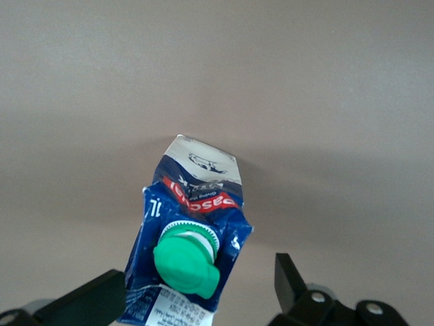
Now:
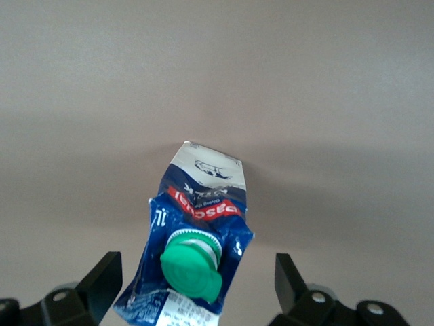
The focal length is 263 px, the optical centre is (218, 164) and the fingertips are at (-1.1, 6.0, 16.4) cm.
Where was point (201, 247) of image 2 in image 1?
[198, 239]
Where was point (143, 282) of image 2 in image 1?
[134, 276]
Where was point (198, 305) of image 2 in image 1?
[192, 302]
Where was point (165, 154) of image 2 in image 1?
[157, 147]
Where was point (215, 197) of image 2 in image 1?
[211, 189]
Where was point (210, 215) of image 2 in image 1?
[206, 208]
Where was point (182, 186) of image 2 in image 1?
[177, 178]
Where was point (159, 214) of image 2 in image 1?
[153, 204]
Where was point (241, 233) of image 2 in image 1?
[240, 227]
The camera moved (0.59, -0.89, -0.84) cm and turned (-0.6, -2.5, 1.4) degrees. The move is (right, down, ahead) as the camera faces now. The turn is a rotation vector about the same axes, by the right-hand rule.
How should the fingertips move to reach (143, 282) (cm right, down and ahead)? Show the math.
Same point in image 1: (134, 276)
Lens distortion: small
Corrected for the turn = (134, 276) rotated by (0.6, 2.5, -1.4) degrees = (149, 273)
Parallax in y = 273 - 282 = -9 px, too small to triangulate
Estimated depth ~ 14.7 cm
Right of the camera = (x - centre x) * depth / focal length = (143 - 218) * 14.7 / 263 = -4.2 cm
Down from the camera = (y - centre y) * depth / focal length = (282 - 164) * 14.7 / 263 = 6.6 cm
Offset = (right, down, depth) - fingertips = (-4.2, 6.6, 14.7) - (-1.1, 6.0, 16.4) = (-3.1, 0.6, -1.7) cm
Between the fingers? maybe
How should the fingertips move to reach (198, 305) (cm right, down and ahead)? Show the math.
Same point in image 1: (192, 302)
Lens distortion: small
Corrected for the turn = (192, 302) rotated by (0.6, 2.5, -1.4) degrees = (207, 299)
Parallax in x = 207 - 198 = 9 px, too small to triangulate
Estimated depth ~ 14.5 cm
Right of the camera = (x - centre x) * depth / focal length = (198 - 218) * 14.5 / 263 = -1.1 cm
Down from the camera = (y - centre y) * depth / focal length = (305 - 164) * 14.5 / 263 = 7.8 cm
Offset = (right, down, depth) - fingertips = (-1.1, 7.8, 14.5) - (-1.1, 6.0, 16.4) = (0.0, 1.8, -1.9) cm
Between the fingers? maybe
